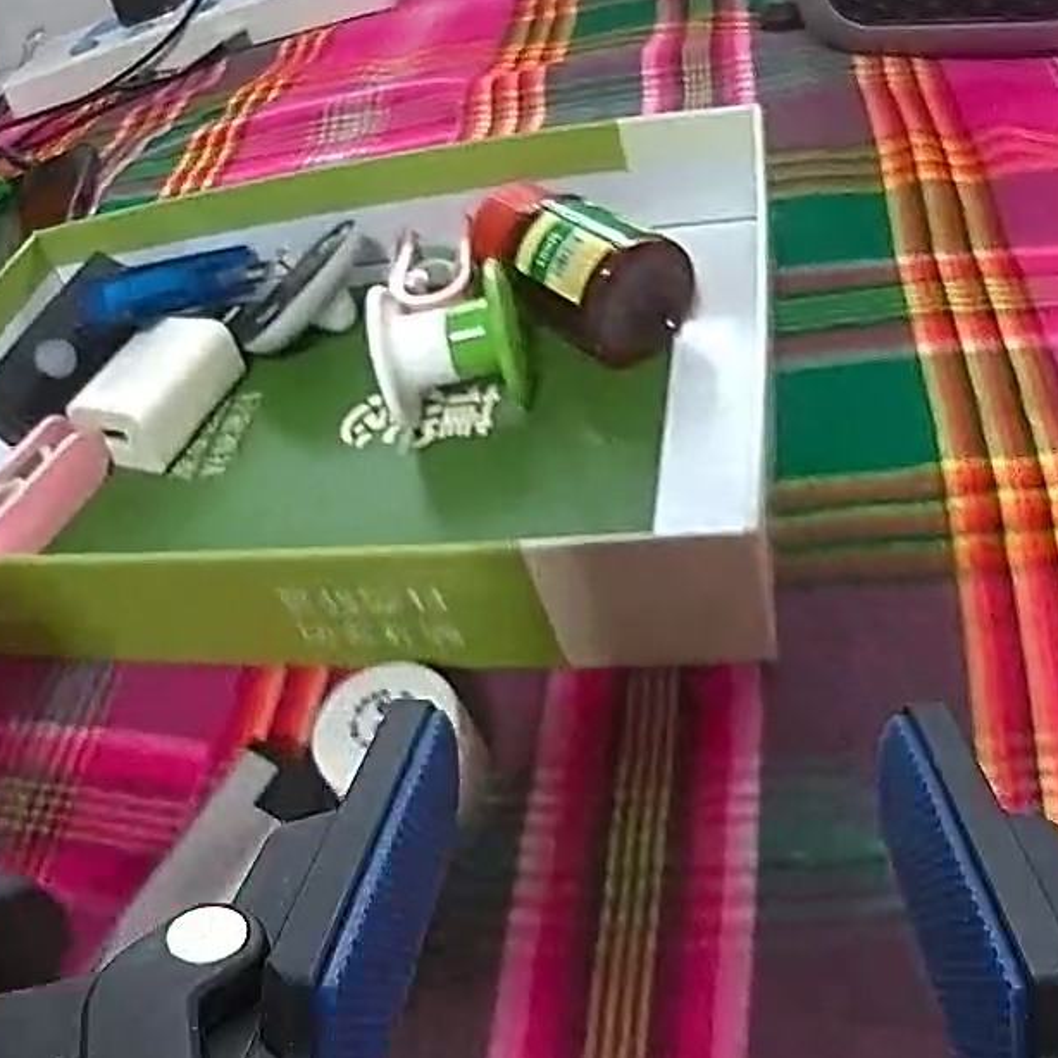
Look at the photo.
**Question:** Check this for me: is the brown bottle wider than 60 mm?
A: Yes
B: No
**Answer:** B

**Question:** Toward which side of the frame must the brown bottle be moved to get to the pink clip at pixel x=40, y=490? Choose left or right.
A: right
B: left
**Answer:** B

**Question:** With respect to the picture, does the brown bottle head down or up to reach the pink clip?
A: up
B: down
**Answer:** B

